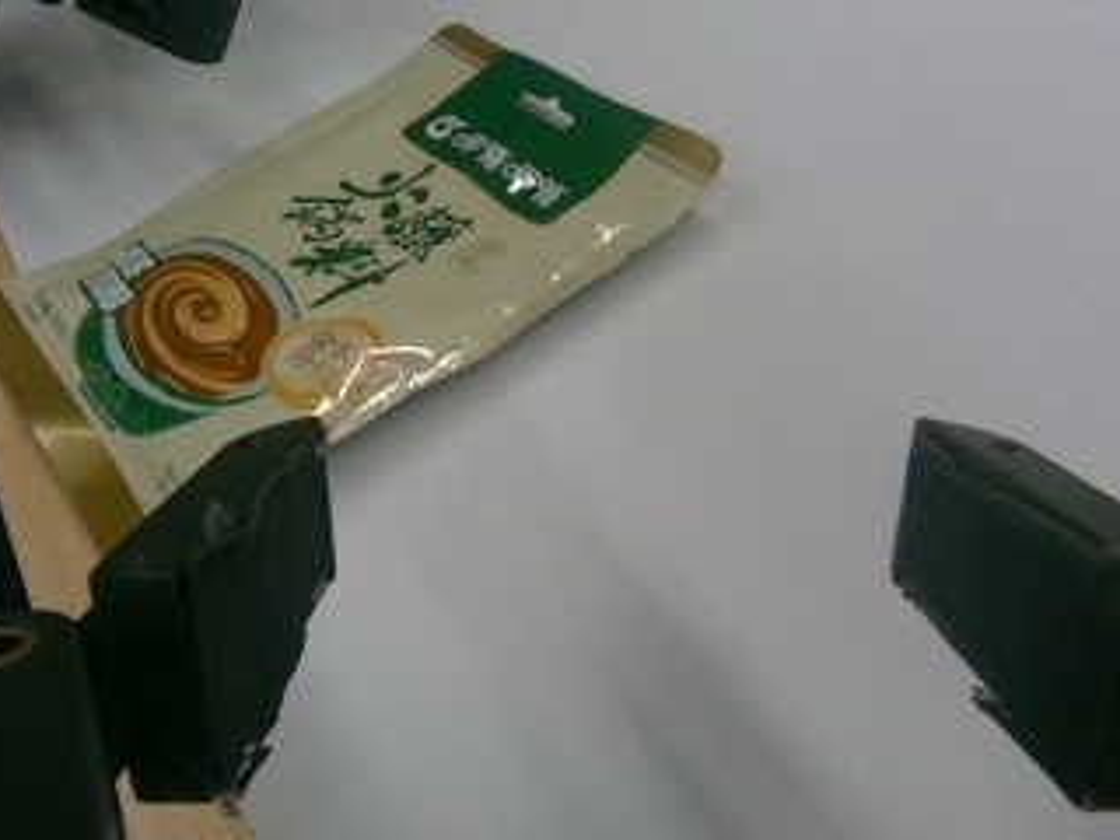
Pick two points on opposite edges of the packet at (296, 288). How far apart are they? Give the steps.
True span ≈ 18.2 cm
Edges: (36, 433), (623, 106)
Apparent span = √((623 − 36)² + (433 − 106)²) = 672 px
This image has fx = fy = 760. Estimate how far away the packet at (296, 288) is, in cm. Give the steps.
Distance from the camera = focal length × true span ÷ apparent span = 760 × 18.2 ÷ 672 = 20.6 cm
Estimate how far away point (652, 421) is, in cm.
18.6
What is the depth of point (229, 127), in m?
0.262
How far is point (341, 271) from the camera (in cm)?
20.4
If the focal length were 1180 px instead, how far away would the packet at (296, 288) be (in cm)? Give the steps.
Distance from the camera = focal length × true span ÷ apparent span = 1180 × 18.2 ÷ 672 = 32.0 cm
